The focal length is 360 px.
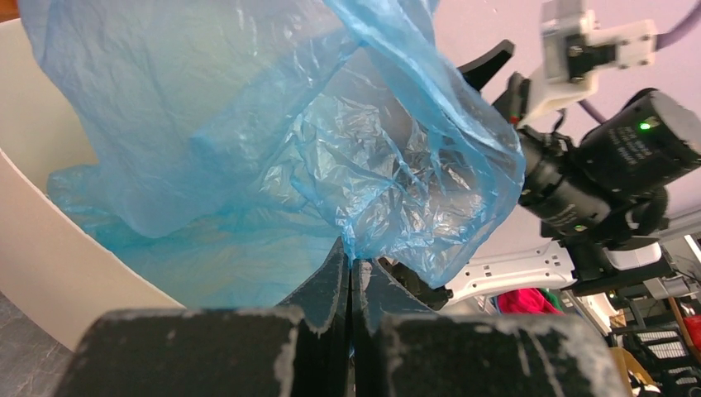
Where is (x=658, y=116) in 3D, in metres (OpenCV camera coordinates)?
(0.190, -0.052, 0.222)

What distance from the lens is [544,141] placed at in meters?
0.276

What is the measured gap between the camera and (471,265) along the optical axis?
0.503 meters

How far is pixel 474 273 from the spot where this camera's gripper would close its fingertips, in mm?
396

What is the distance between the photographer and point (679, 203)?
2.024 ft

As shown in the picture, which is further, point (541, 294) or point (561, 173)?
point (541, 294)

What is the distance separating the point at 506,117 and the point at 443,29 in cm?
45.3

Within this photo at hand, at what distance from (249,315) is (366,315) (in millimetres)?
44

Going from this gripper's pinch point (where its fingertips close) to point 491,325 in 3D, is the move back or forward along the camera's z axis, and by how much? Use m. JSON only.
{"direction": "back", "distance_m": 0.117}

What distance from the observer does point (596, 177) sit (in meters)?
0.265

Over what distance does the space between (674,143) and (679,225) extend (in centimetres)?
55.8

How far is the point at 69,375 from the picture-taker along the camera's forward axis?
3.0 cm

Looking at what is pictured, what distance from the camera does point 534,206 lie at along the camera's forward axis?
289 millimetres

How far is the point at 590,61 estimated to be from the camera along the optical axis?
0.211 meters

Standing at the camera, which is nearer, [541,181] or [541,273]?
[541,181]

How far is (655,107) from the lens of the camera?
0.223m

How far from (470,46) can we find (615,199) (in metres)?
0.437

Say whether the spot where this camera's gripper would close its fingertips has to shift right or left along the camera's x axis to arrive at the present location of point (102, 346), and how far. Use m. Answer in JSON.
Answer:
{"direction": "left", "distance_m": 0.020}

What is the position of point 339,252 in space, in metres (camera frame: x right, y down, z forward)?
(-0.006, 0.018, 0.120)

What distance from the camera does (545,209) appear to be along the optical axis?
0.286 meters

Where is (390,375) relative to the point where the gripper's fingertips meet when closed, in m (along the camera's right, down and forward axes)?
(0.005, -0.004, -0.119)

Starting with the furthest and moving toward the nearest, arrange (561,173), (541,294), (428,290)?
(541,294) > (428,290) > (561,173)

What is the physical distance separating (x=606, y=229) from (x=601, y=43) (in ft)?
0.559

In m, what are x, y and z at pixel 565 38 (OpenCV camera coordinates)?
(0.123, -0.095, 0.207)

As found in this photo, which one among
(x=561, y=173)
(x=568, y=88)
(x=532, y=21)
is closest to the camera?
(x=568, y=88)

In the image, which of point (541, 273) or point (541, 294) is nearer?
point (541, 273)
